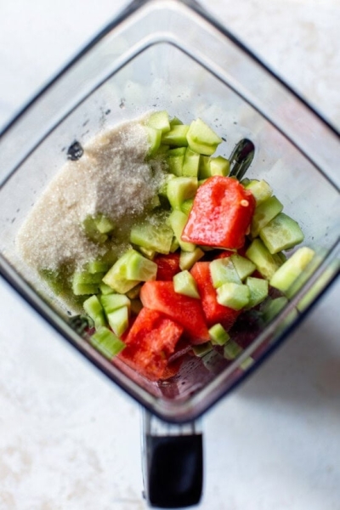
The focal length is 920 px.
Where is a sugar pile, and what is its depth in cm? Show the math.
Pixel: (89, 195)
Edge pixels: (28, 263), (145, 133)
Span in the image = sqrt((145 - 28)^2 + (263 - 133)^2) = 175 px
True span ≈ 9.5 cm
Distance = focal length * true span / span in the image = 920 * 9.5 / 175 = 49.9 cm
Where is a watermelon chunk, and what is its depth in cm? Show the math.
Pixel: (150, 343)
Edge pixels: (143, 375), (159, 312)
Span in the image = sqrt((159 - 143)^2 + (375 - 312)^2) = 65 px
True span ≈ 3.4 cm
Distance = focal length * true span / span in the image = 920 * 3.4 / 65 = 48.1 cm
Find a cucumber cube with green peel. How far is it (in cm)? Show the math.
Pixel: (281, 234)
Edge pixels: (262, 240), (299, 228)
Span in the image = sqrt((299 - 262)^2 + (240 - 228)^2) = 39 px
True span ≈ 2.1 cm
Distance = focal length * true span / span in the image = 920 * 2.1 / 39 = 49.5 cm
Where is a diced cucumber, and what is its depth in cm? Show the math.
Pixel: (291, 269)
Edge pixels: (275, 287), (310, 248)
Span in the image = sqrt((310 - 275)^2 + (287 - 248)^2) = 52 px
True span ≈ 2.7 cm
Distance = focal length * true span / span in the image = 920 * 2.7 / 52 = 47.8 cm
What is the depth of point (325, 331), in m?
0.598
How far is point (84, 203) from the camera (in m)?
0.491
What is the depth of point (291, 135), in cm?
49.9
